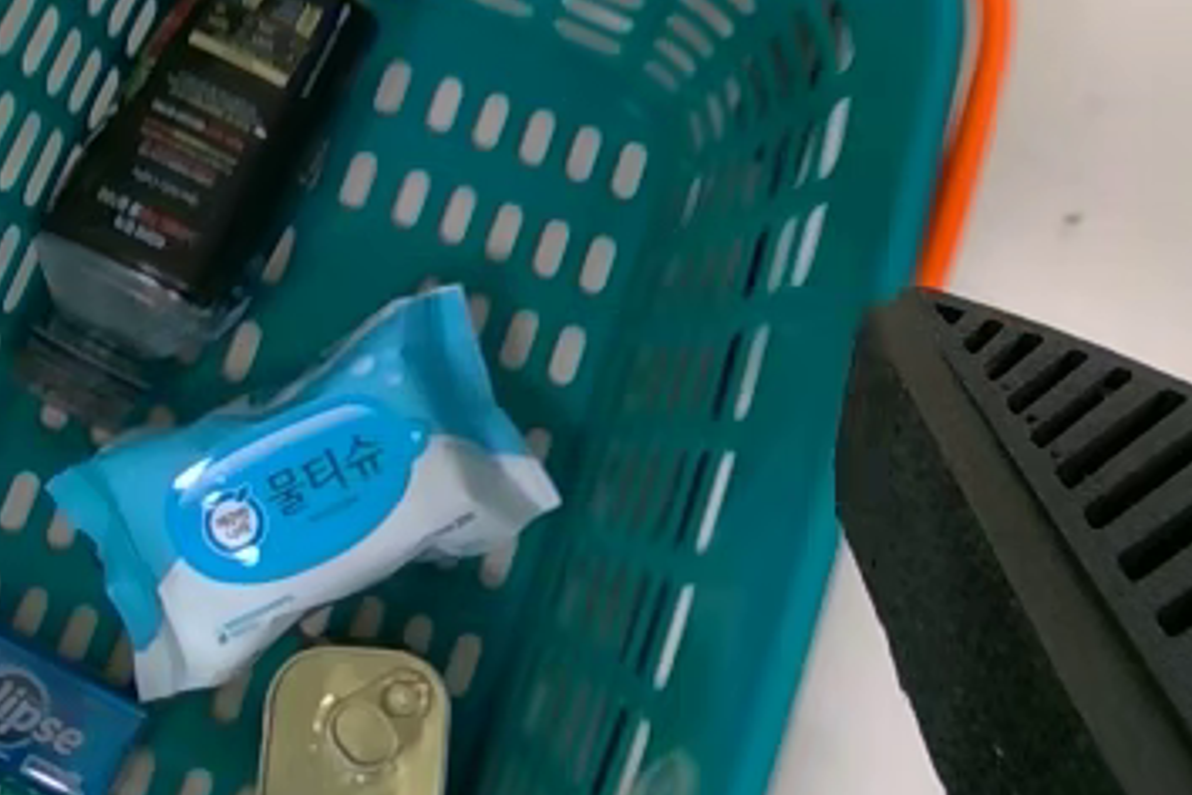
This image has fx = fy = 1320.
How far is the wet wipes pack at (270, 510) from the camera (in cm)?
42.6
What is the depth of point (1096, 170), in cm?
35.1
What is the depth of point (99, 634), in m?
0.445
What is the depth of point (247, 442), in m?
0.405
